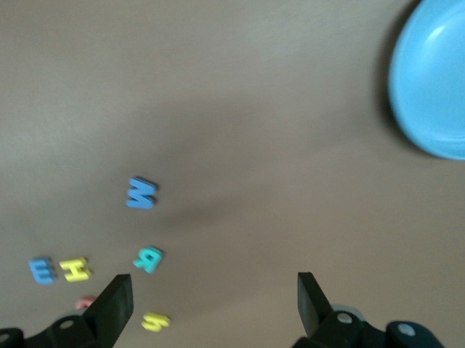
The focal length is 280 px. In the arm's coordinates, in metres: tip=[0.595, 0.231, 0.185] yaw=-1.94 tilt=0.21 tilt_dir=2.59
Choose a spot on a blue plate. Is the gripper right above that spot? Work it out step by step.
Blue plate: at (426, 74)
Spot straight below the gripper: (229, 174)
Error right in the image ≈ 0.214 m
Error up in the image ≈ 0.116 m
Image right, in the arm's axes = (cos(yaw), sin(yaw)) = (cos(-1.94), sin(-1.94)) = (-0.361, -0.933)
Image up, in the arm's axes = (-sin(yaw), cos(yaw)) = (0.933, -0.361)
Move = error right * image right + error up * image up = 0.214 * (-0.361, -0.933) + 0.116 * (0.933, -0.361) = (0.031, -0.242) m
Target = tip + move = (0.595, 0.231) + (0.031, -0.242) = (0.626, -0.011) m
Distance to move = sqrt(0.031^2 + (-0.242)^2) = 0.244 m
Lined up (within 0.02 m)? 0.244 >= 0.02, so no
